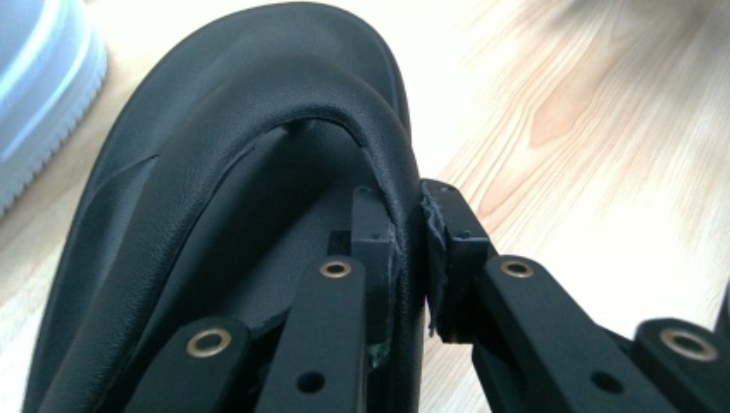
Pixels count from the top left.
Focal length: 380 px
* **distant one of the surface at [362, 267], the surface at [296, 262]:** The surface at [296, 262]
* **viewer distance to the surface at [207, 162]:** 9 cm
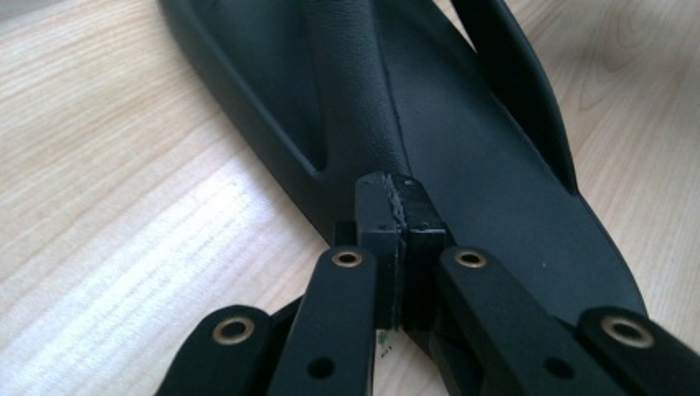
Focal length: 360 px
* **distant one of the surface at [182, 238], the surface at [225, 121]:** The surface at [225, 121]
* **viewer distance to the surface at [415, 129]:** 16 cm
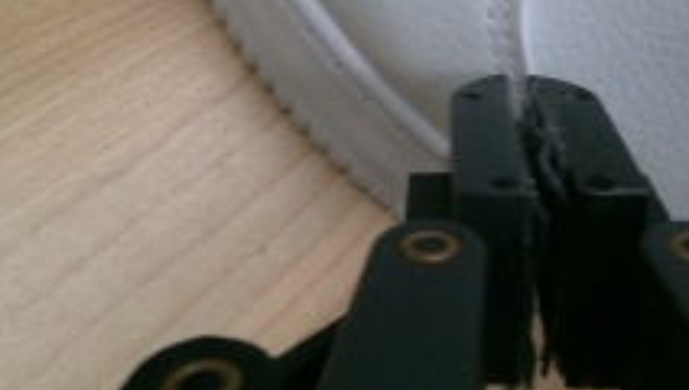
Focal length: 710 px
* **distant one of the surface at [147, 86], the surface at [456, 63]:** The surface at [147, 86]
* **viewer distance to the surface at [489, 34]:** 10 cm
